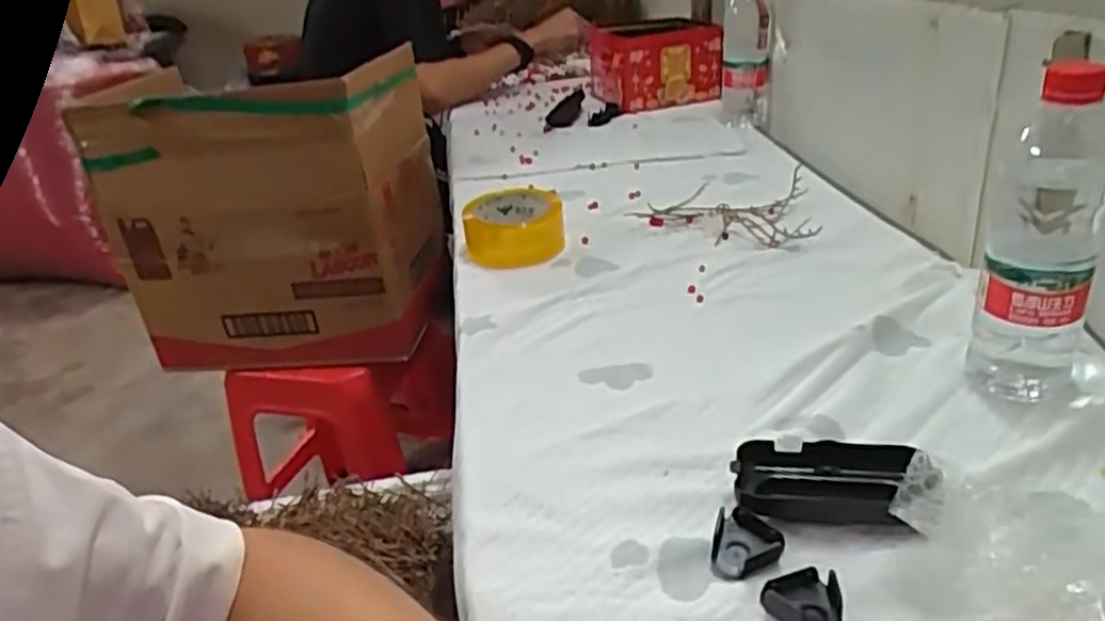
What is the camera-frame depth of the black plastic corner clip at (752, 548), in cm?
42.3
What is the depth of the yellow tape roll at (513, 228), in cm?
85.4
